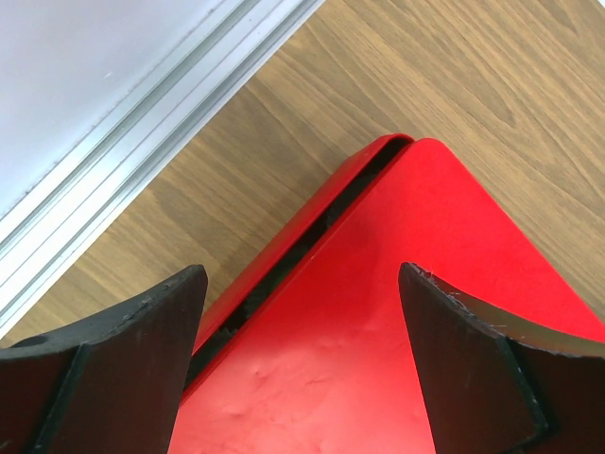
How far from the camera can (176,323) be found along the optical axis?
118 mm

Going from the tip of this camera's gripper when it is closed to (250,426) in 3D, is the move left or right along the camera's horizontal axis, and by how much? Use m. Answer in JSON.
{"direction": "left", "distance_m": 0.021}

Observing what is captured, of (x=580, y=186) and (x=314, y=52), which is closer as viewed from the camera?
(x=314, y=52)

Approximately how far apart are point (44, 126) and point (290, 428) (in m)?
0.23

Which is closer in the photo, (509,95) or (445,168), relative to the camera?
(445,168)

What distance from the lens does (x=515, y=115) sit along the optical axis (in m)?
0.27

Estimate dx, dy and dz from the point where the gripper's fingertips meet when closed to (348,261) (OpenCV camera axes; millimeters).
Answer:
(23, -1, 21)

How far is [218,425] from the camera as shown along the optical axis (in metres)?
0.16

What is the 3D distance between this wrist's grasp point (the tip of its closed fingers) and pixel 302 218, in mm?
56

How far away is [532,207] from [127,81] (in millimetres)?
299

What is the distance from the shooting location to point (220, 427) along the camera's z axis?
15.9 cm

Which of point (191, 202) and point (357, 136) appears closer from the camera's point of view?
point (191, 202)

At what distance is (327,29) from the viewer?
0.816 feet

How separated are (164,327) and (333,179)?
0.14 m

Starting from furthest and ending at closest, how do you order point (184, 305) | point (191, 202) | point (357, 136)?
point (357, 136) → point (191, 202) → point (184, 305)

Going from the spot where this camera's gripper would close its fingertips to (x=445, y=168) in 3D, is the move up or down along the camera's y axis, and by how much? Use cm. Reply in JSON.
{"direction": "up", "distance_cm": 4.4}

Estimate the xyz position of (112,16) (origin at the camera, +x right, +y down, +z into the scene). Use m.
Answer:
(-0.116, -0.125, 0.224)

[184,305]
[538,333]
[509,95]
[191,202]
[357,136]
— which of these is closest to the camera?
[538,333]

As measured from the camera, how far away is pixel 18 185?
232mm

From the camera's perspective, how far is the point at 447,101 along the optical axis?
0.862 ft

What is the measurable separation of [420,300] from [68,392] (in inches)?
3.93

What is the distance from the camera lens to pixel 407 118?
25.7 centimetres

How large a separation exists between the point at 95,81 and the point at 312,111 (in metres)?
0.14

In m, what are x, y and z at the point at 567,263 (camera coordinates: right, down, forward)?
(0.202, 0.030, 0.277)

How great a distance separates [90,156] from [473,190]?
0.757ft

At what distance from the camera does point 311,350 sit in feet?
0.55

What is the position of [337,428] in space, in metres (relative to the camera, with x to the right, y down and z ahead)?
(0.016, 0.095, 0.169)
